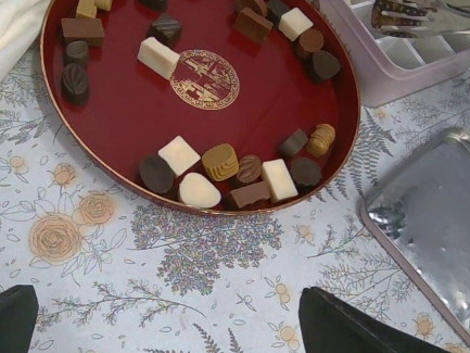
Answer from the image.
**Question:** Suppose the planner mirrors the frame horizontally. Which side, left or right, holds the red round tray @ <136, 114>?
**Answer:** Right.

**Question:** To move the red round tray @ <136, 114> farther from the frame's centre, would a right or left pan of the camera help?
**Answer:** Right.

